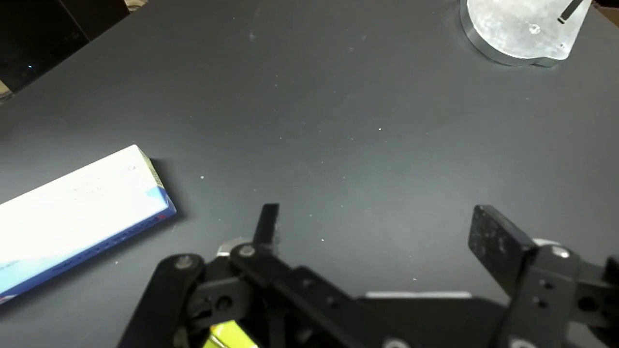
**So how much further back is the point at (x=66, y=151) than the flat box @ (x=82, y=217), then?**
Something like 5.6 cm.

